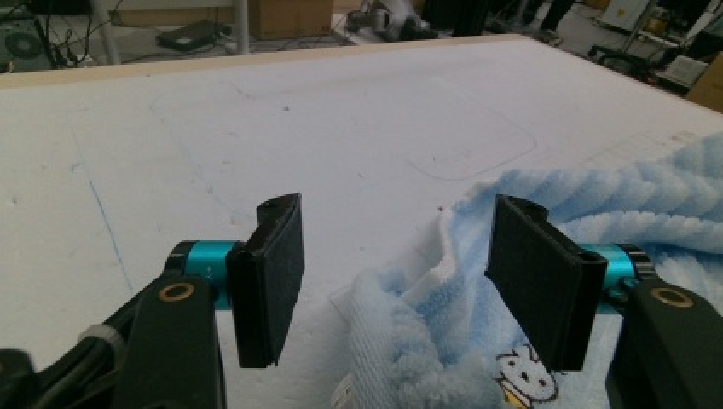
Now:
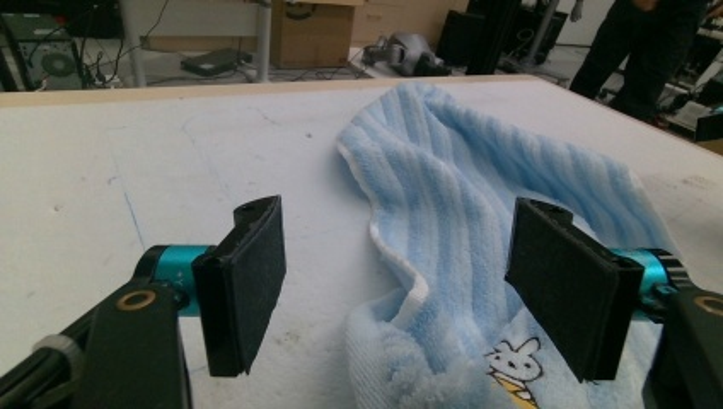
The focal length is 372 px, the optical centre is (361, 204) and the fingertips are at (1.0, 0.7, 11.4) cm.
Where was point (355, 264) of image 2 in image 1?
[338, 242]
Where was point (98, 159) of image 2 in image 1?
[59, 145]
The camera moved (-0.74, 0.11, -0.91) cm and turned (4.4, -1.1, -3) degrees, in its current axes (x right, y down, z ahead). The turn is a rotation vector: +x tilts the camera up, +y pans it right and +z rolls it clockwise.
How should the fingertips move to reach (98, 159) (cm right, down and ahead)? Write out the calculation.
Same point in image 1: (59, 145)
Lens distortion: small
With the camera's turn undone = (59, 145) rotated by (-4.4, 1.1, 3) degrees = (76, 160)
Disparity in x = 76 - 98 = -22 px
Pixels from centre = 76 - 361 = -285 px
Depth = (focal length * move right - pixels from centre * move ahead) / disparity = (372 * (-0.74) - (-285) * (-0.91)) / (-22) = (-275.28 - 259.35) / (-22) = -534.63 / (-22) = 24.3 cm
Right of the camera: about -17.4 cm
Down from the camera: about -3.0 cm
From the fingertips = (right, down, depth) - fingertips = (-17.4, -3.0, 24.3) - (1.0, 0.7, 11.4) = (-18.4, -3.7, 12.9) cm
Between the fingers? no
